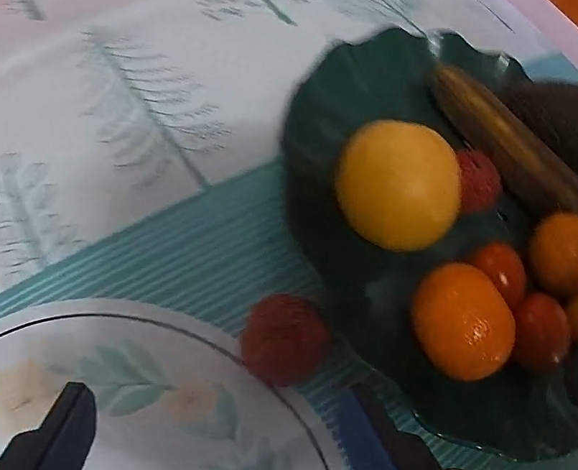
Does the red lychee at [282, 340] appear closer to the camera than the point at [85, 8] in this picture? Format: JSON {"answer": true}
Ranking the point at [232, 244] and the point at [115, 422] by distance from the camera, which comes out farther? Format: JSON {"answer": "point at [232, 244]"}
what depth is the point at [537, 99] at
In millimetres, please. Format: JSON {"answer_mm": 217}
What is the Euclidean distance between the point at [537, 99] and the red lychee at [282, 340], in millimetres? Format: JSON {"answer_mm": 199}
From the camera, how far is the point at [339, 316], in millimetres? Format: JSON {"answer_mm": 157}
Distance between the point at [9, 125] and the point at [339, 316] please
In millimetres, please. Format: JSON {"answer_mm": 194}
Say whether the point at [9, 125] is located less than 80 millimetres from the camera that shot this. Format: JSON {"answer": false}
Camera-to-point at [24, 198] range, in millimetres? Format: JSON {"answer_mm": 180}
